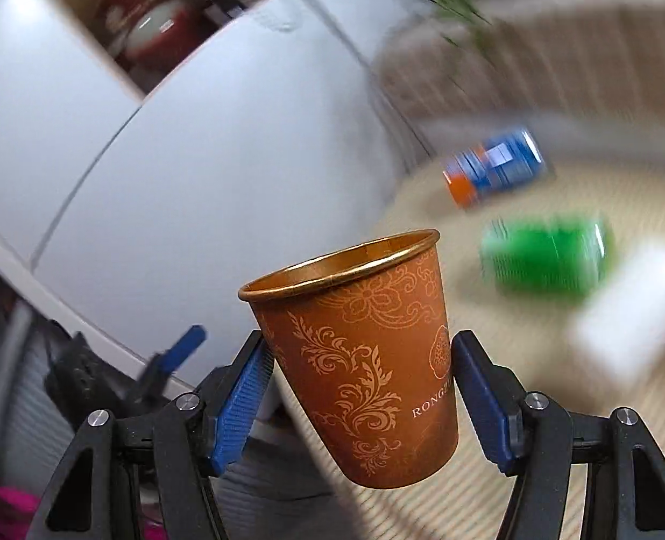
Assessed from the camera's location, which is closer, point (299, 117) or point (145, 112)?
point (145, 112)

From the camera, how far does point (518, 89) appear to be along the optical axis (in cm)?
29.7

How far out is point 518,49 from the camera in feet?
0.823

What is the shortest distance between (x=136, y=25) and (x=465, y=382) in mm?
829

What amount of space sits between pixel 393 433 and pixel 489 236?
0.230 metres

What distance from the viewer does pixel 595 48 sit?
176 mm

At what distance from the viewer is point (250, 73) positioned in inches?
16.50

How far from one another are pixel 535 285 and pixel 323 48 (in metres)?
0.464

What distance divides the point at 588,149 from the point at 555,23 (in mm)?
158

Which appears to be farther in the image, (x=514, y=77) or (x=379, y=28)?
(x=379, y=28)

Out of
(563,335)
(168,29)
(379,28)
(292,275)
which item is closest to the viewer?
(292,275)

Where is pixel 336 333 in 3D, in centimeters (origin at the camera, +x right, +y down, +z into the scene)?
(0.1, 1.5, 7.6)

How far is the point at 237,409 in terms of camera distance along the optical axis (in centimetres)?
7.8

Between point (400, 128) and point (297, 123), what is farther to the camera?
point (400, 128)

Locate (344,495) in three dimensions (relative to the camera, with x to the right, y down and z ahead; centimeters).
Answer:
(0.6, 21.1, 25.8)

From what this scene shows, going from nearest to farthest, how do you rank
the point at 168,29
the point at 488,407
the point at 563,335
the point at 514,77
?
the point at 488,407 → the point at 563,335 → the point at 514,77 → the point at 168,29

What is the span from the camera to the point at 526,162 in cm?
29.9

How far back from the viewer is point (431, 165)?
508 millimetres

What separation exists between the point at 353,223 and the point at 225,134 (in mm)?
263

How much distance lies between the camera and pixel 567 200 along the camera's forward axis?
28.3cm

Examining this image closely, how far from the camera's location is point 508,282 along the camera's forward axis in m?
0.246

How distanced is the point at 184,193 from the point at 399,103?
0.372 m

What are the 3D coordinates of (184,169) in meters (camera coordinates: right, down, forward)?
(-0.217, -0.140, 0.429)
